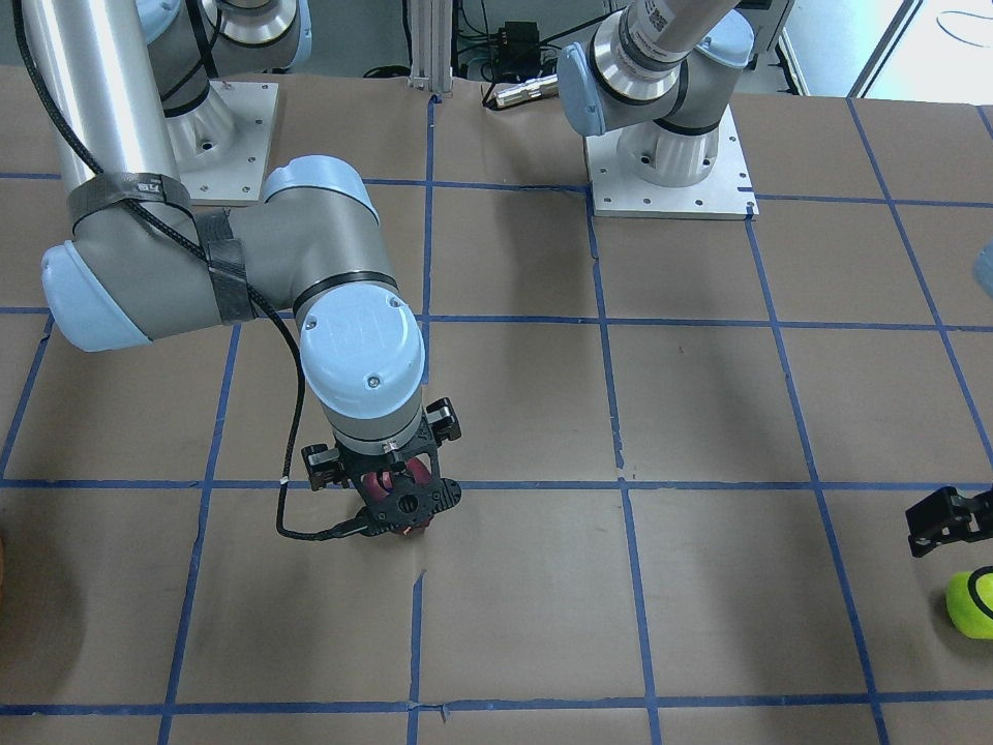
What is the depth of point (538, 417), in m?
0.905
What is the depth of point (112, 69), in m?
0.488
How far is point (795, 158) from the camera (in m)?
1.154
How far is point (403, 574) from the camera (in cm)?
79.8
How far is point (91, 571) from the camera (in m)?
0.783
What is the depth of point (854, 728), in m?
0.743
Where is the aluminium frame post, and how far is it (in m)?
(430, 58), 1.145 m
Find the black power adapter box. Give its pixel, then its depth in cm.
(514, 50), 223.9 cm
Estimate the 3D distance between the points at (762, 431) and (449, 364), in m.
0.407
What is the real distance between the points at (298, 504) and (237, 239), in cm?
43.1
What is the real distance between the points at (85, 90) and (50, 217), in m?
0.655
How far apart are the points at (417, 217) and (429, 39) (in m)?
0.296
